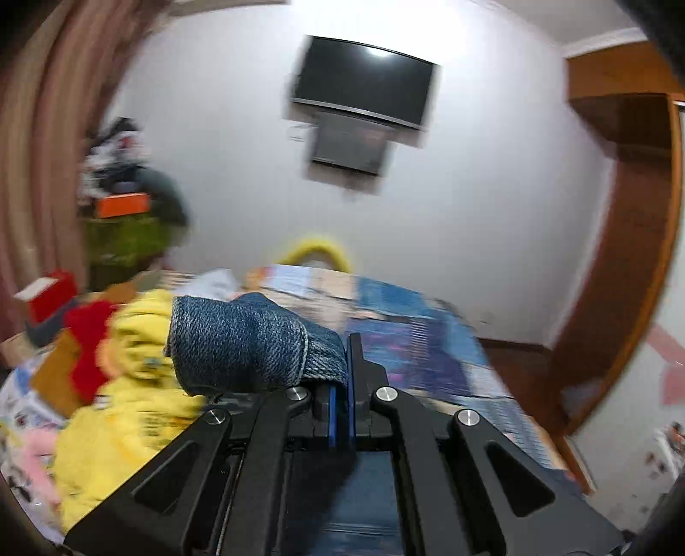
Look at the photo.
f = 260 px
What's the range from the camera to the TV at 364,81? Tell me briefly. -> About 1091 mm.
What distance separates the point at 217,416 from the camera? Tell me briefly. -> I'd estimate 68 mm.
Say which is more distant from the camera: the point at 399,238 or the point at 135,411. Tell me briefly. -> The point at 399,238 is more distant.
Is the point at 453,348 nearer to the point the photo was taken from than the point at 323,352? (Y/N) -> N.
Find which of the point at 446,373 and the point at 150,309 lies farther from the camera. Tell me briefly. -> Looks like the point at 446,373.
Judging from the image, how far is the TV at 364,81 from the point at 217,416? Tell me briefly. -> Around 1475 mm.
